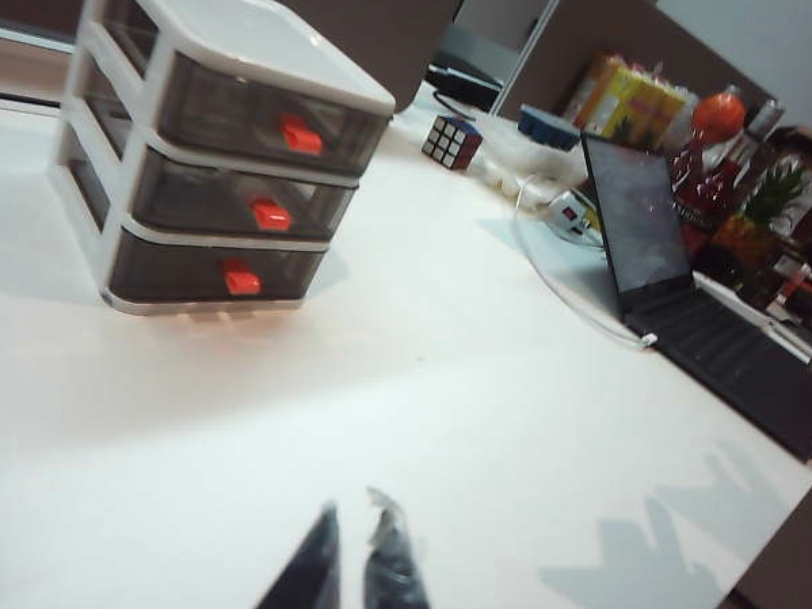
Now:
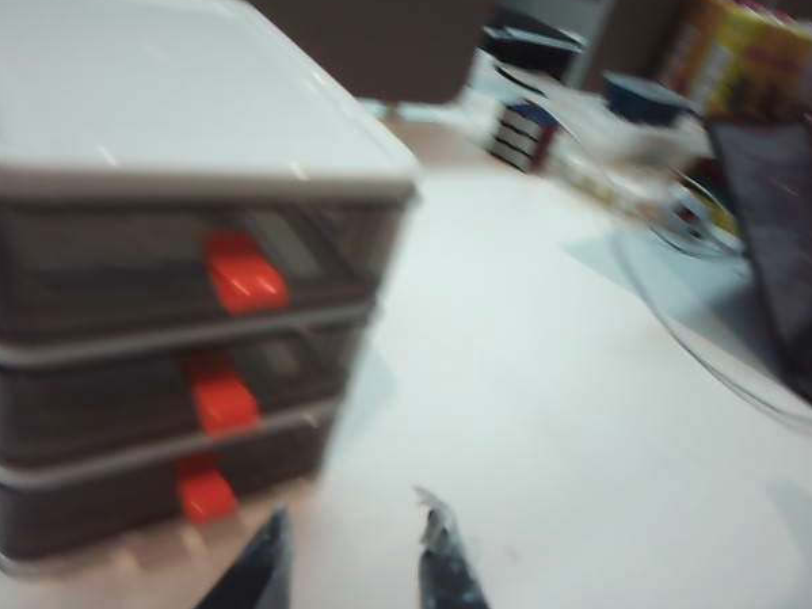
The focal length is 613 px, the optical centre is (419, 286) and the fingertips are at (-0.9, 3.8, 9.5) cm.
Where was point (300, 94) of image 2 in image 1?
[321, 54]
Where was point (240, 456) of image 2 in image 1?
[261, 270]
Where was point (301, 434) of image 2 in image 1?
[298, 266]
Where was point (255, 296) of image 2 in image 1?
[305, 146]
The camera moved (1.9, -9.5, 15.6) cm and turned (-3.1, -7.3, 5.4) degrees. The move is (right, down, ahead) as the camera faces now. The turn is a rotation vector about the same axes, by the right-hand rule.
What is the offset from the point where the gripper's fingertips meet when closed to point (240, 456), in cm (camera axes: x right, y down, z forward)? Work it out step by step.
In image 1: (261, 270)
Lens distortion: small
Corrected for the turn = (261, 270) rotated by (3.1, 7.3, -5.4) degrees = (339, 249)
Shift in y = 249 - 456 = -207 px
Pixels from centre = 249 - 286 = -37 px
Depth = (focal length * move down - pixels from centre * move ahead) / shift = (613 * (-9.5) - (-37) * 15.6) / (-207) = (-5823.5 - (-577.2)) / (-207) = -5246.3 / (-207) = 25.3 cm
Right of the camera = (x - centre x) * depth / focal length = (240 - 419) * 25.3 / 613 = -7.4 cm
Down from the camera = (y - centre y) * depth / focal length = (456 - 286) * 25.3 / 613 = 7.0 cm
From the fingertips = (right, down, depth) - fingertips = (-7.4, 7.0, 25.3) - (-0.9, 3.8, 9.5) = (-6.5, 3.2, 15.8) cm
Between the fingers? no
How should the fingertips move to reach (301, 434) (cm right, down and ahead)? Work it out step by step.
In image 1: (298, 266)
Lens distortion: small
Corrected for the turn = (298, 266) rotated by (3.1, 7.3, -5.4) degrees = (374, 241)
Shift in y = 241 - 434 = -193 px
Pixels from centre = 241 - 286 = -45 px
Depth = (focal length * move down - pixels from centre * move ahead) / shift = (613 * (-9.5) - (-45) * 15.6) / (-193) = (-5823.5 - (-702)) / (-193) = -5121.5 / (-193) = 26.5 cm
Right of the camera = (x - centre x) * depth / focal length = (301 - 419) * 26.5 / 613 = -5.1 cm
Down from the camera = (y - centre y) * depth / focal length = (434 - 286) * 26.5 / 613 = 6.4 cm
From the fingertips = (right, down, depth) - fingertips = (-5.1, 6.4, 26.5) - (-0.9, 3.8, 9.5) = (-4.2, 2.6, 17.0) cm
Between the fingers? no
